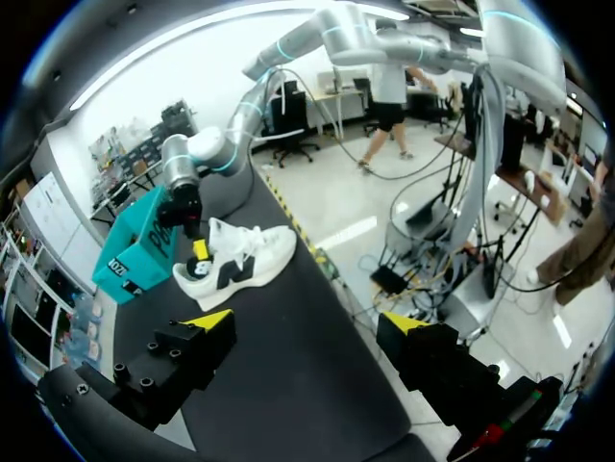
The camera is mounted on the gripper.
Q1. Let me know the depth of pixel <407, 133>. I need it in meters. Tell me briefly.
A1. About 2.92 metres from the camera.

Q2. From where this photo was taken, how far away is pixel <363, 293>? I need it in meters. Tell me briefly.
A2. 1.06 metres from the camera.

Q3. Which has the lower depth value, pixel <430, 214> or pixel <420, 141>? Tell me briefly.
A3. Pixel <430, 214> is closer to the camera.

Q4. How far from the camera would you say pixel <468, 205> is? I need it in meters. Tell me briefly.
A4. Looks like 0.64 metres.

Q5. Measured from the camera, is pixel <351, 79> farther than pixel <381, 157>? Answer yes or no.
A5. Yes.

